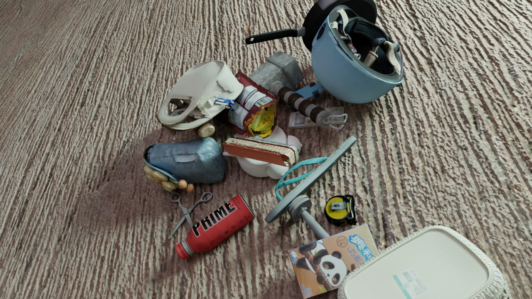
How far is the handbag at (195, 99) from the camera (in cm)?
90.9
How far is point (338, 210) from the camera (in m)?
0.737
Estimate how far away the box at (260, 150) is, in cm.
80.2
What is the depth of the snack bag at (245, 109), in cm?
90.4
